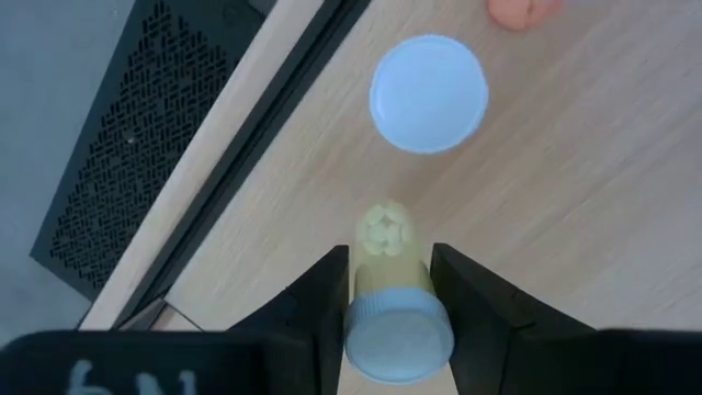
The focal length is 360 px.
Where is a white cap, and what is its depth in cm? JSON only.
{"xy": [397, 334], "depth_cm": 7.8}
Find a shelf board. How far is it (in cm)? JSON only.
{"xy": [570, 198], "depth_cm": 13.6}
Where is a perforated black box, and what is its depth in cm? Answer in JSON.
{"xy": [122, 144], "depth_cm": 51.3}
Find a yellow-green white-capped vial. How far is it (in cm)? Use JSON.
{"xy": [386, 252], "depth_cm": 9.7}
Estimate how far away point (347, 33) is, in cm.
13.6
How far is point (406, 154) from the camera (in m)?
0.143
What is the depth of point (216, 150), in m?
0.202
